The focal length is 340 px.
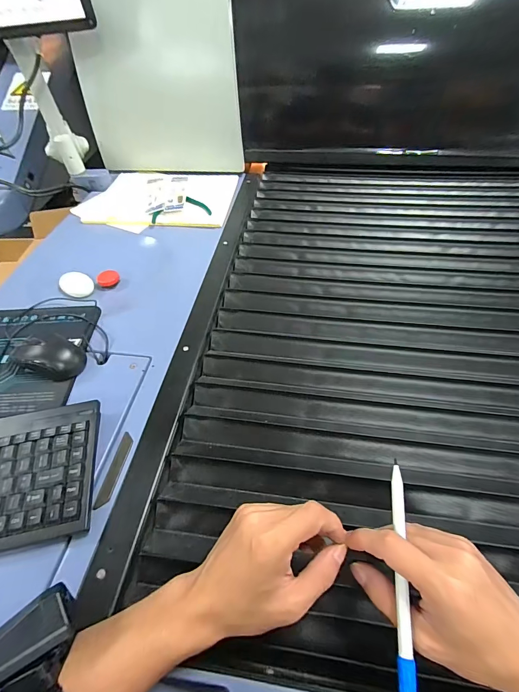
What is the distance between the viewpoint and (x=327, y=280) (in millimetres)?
599

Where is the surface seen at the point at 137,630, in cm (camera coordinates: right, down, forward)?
(-8.8, 20.6, 24.7)

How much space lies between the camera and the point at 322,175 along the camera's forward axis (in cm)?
86.8

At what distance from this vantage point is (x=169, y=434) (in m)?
0.415

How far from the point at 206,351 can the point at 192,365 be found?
35mm

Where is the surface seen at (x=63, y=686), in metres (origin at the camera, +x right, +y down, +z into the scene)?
(-0.131, 0.229, 0.229)

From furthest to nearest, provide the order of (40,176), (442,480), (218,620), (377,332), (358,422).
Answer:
1. (40,176)
2. (377,332)
3. (358,422)
4. (442,480)
5. (218,620)

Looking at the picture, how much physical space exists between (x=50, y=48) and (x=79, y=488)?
1826mm

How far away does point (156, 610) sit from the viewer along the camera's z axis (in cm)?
25.7

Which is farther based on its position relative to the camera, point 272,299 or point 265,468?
point 272,299

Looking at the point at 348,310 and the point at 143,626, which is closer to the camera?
the point at 143,626

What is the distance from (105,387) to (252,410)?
0.203 metres

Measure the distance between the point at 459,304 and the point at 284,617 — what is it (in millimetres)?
515

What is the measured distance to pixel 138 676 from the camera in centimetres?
23.3

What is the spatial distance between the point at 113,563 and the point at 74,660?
8.6 centimetres

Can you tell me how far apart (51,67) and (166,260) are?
1363 mm

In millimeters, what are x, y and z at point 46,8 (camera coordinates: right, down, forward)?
(-397, -628, 635)

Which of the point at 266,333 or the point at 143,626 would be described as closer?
the point at 143,626

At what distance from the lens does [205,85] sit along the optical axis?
0.809 metres

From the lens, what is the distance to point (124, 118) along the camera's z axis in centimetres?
86.2

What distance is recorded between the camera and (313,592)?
0.820 ft

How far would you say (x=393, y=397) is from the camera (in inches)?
18.06

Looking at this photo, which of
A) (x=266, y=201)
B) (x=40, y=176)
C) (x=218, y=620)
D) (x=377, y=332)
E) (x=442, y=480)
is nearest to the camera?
(x=218, y=620)
